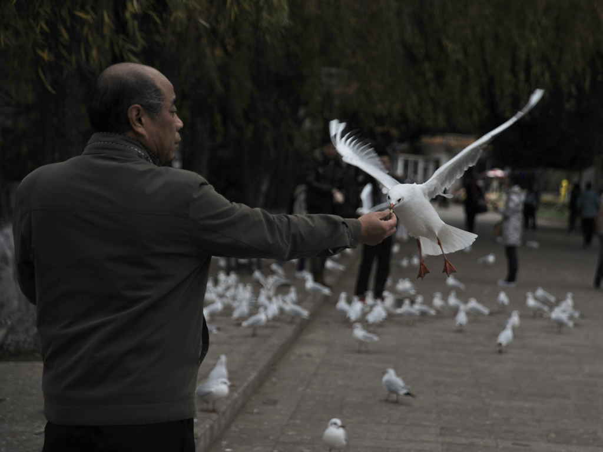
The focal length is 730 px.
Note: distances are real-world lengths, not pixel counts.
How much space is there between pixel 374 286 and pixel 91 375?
8.36m

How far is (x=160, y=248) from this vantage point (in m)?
2.19

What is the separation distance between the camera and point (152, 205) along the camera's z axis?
216cm

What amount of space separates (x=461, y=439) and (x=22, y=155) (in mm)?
10405

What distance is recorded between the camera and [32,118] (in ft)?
34.8

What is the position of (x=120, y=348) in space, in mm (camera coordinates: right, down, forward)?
(-541, 365, 2184)

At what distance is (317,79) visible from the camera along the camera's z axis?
1148 cm

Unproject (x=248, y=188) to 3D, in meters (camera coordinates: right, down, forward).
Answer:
(-0.96, -0.68, 13.27)

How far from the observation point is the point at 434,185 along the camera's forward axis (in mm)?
3697

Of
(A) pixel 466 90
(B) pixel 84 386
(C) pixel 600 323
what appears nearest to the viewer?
(B) pixel 84 386

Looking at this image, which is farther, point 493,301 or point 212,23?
point 493,301

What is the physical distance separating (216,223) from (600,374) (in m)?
5.88

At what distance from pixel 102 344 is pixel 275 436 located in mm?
3089

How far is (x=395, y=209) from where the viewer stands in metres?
3.36

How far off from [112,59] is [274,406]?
3465 millimetres

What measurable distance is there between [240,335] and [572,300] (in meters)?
6.52

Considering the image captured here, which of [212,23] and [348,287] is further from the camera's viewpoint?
[348,287]

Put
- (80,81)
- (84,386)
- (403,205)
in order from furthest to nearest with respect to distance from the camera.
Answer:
(80,81) > (403,205) > (84,386)

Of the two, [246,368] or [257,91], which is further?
[257,91]

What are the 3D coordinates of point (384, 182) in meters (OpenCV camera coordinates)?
(0.46, -0.24, 4.07)

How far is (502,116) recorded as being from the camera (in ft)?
64.1

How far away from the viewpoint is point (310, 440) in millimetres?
4957

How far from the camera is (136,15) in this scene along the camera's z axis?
239 inches
